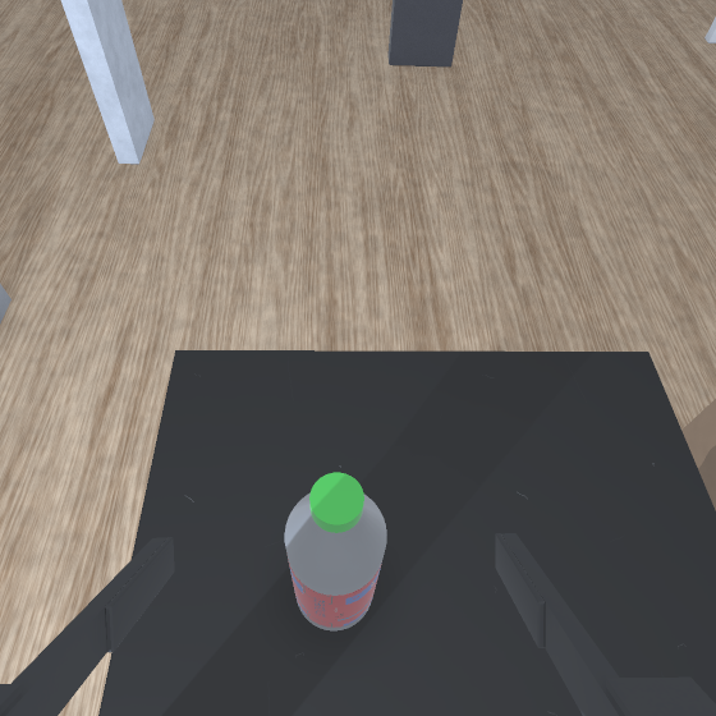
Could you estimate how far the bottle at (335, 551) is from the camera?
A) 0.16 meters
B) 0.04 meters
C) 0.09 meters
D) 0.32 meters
D
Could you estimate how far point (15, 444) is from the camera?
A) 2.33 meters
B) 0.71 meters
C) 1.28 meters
C
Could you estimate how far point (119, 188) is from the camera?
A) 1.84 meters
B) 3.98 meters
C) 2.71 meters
A
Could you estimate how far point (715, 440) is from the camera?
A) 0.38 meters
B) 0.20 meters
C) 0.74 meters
C
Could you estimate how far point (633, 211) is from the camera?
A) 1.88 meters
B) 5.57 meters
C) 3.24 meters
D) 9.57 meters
A
